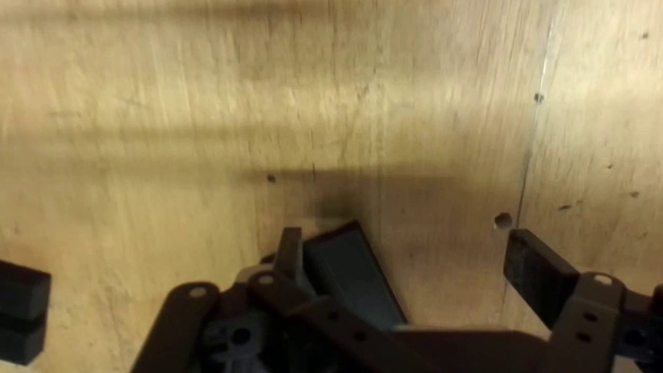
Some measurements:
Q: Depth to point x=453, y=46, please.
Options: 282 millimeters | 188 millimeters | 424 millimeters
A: 188 millimeters
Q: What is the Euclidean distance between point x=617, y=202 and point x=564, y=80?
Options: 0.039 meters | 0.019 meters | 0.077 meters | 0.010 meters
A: 0.077 meters
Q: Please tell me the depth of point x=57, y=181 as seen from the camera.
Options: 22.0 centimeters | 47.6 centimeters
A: 22.0 centimeters
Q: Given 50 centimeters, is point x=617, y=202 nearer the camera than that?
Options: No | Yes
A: Yes
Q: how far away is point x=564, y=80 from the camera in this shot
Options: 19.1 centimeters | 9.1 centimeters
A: 19.1 centimeters
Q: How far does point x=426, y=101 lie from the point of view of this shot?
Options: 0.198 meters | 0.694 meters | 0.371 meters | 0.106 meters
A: 0.198 meters
